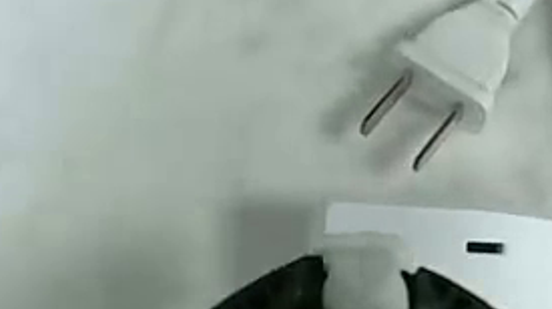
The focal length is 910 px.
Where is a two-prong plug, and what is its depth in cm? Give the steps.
Position in the image: (456, 61)
Endpoints: (417, 35), (504, 77)
Size in the image = √((504 − 417)² + (77 − 35)²) = 97 px
Actual size ≈ 2.0 cm
Depth = focal length × actual size ÷ size in the image = 910 × 2.0 ÷ 97 = 18.8 cm
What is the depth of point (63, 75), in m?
0.20
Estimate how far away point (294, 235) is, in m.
0.19
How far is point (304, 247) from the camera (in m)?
0.19
